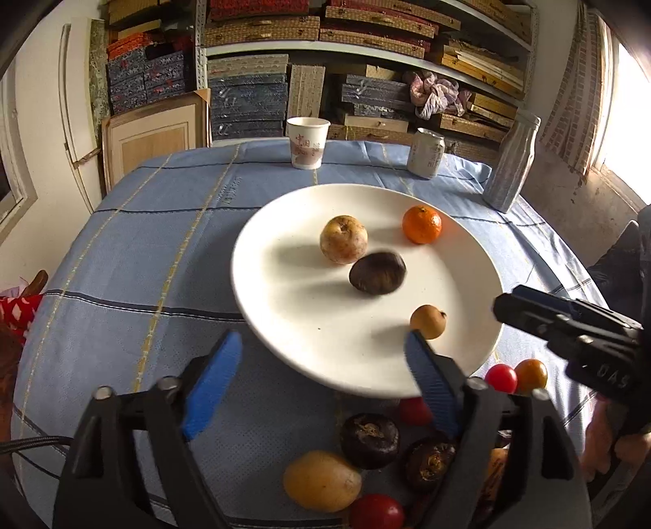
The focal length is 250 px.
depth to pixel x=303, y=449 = 13 centimeters
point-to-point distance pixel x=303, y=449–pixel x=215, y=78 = 137 centimeters
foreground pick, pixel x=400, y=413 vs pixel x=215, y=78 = pixel x=400, y=413
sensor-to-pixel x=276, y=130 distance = 113 centimeters
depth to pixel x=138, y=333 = 17 centimeters
